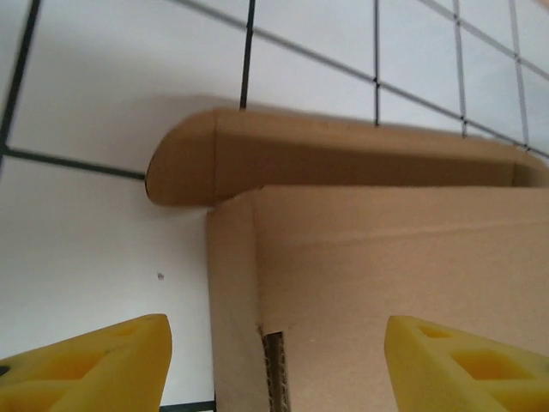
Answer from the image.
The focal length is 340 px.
1. Let me know the depth of the cardboard @ column 224, row 154. Answer in a sentence.
In camera coordinates, the cardboard @ column 224, row 154 has a depth of 6.8 inches.
2. Vertically, in the tool's frame, how far is it from the tool tip's line to the cardboard @ column 224, row 154? Answer in a sentence.
In the gripper's frame, the cardboard @ column 224, row 154 sits relative to its pointing line, up or down, at 0.8 inches up.
3. From the jaws, how far left or right is the cardboard @ column 224, row 154? Answer in a sentence.
Centering the tool tip on the cardboard @ column 224, row 154 calls for a sideways translation of 1.0 inches left.
